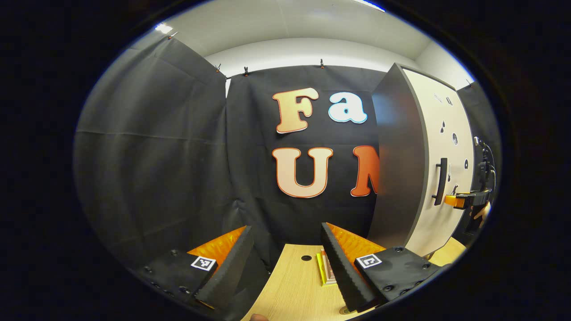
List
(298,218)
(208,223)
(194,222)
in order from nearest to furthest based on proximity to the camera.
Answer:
(194,222) < (208,223) < (298,218)

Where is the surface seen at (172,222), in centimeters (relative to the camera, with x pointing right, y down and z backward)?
(-40.6, 24.2, -35.0)

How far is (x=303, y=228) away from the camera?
28.95 inches

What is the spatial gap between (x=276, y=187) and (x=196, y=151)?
46.5cm

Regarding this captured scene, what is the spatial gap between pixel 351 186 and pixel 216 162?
0.715 m

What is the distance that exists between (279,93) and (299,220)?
869 millimetres

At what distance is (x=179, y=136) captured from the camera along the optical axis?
44.4 cm

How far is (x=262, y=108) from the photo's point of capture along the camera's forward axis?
80.2 centimetres

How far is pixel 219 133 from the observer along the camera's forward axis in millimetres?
717

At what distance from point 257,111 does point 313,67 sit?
534 millimetres

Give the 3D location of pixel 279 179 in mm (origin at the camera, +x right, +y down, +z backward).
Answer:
(-31, 103, -762)

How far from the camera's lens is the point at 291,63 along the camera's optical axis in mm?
833

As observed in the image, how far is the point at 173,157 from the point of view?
0.411 m

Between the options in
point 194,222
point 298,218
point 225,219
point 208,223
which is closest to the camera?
point 194,222

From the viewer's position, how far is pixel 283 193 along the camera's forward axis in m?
0.766

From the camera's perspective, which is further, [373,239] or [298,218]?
[298,218]

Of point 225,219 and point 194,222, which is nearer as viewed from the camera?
point 194,222

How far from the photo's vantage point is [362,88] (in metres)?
0.699

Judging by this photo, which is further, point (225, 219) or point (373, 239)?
point (225, 219)

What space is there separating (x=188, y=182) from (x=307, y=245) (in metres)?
0.743

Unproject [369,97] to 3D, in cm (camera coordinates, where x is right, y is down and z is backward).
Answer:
(52.2, -45.8, -68.5)

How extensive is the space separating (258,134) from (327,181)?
19.31 inches

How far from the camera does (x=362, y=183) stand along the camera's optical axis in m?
0.664
